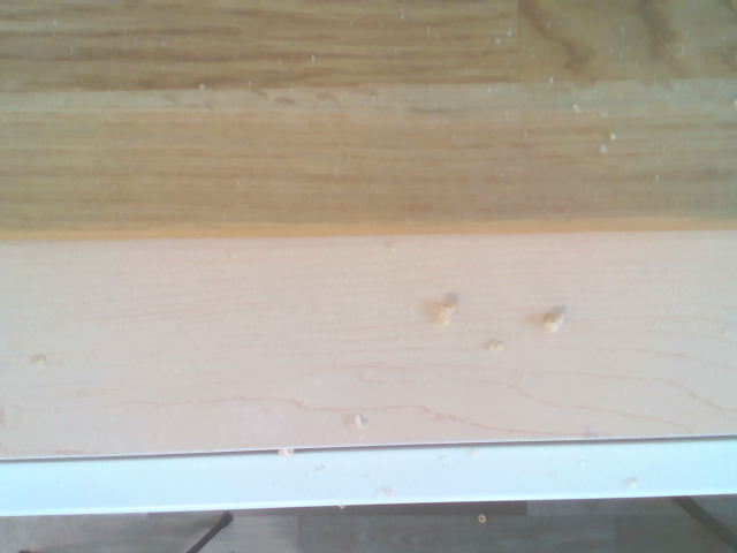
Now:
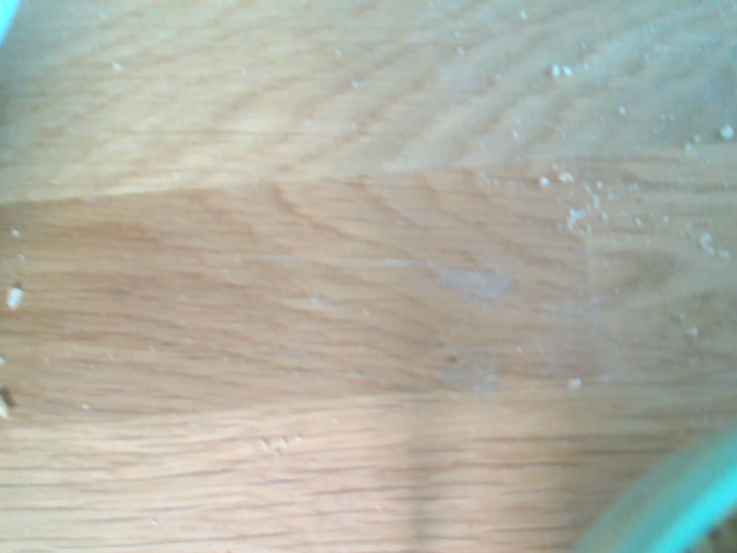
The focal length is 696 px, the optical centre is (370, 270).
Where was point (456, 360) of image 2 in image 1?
out of view
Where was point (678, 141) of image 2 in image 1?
out of view
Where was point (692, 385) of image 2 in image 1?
out of view
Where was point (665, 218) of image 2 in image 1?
out of view
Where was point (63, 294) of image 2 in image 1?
out of view
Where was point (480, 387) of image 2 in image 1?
out of view
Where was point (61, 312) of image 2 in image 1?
out of view
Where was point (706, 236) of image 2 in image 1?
out of view
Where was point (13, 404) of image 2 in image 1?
out of view
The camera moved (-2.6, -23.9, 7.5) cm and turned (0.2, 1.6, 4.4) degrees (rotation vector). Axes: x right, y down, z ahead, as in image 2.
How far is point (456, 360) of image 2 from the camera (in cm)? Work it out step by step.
In image 1: out of view, so can't triangulate
Depth by eye ~ 14.8 cm
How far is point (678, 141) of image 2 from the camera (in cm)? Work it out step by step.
In image 1: out of view, so can't triangulate
Depth by eye ~ 15.1 cm
